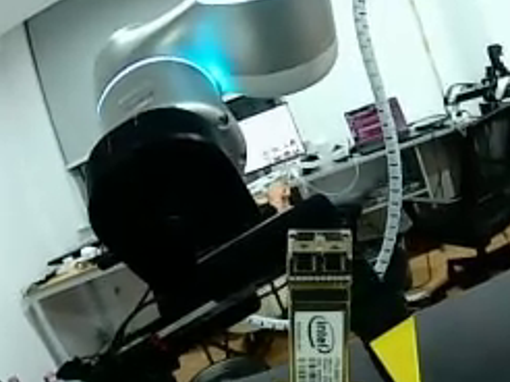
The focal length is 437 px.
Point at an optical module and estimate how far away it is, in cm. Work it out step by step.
Position in the image: (318, 310)
Edge pixels: (293, 342), (347, 342)
Apparent span = 347 − 293 = 54 px
Actual span ≈ 1.4 cm
Distance from the camera = focal length × actual span / apparent span = 437 × 1.4 / 54 = 11.3 cm
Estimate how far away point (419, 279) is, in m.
2.426
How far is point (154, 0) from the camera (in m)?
2.681
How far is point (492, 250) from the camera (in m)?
2.149
